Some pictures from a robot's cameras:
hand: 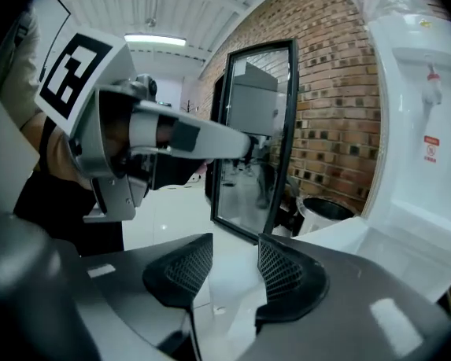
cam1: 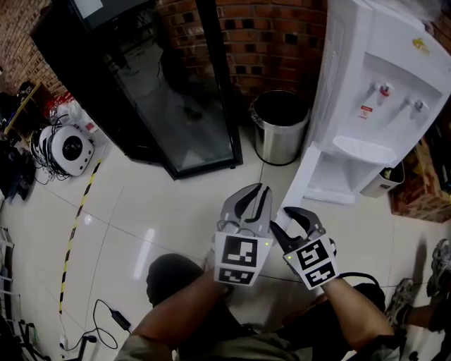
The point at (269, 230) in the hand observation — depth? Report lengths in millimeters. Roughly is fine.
Roughly 500 mm.

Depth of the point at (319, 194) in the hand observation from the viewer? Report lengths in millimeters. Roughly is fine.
Roughly 528 mm.

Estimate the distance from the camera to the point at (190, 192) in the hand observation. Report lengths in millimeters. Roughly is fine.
Roughly 1242 mm.

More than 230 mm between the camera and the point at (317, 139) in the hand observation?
Yes.

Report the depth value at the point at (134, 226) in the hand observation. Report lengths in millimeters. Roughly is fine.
Roughly 693 mm.

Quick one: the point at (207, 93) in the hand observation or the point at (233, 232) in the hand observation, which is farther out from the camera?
The point at (207, 93) in the hand observation.

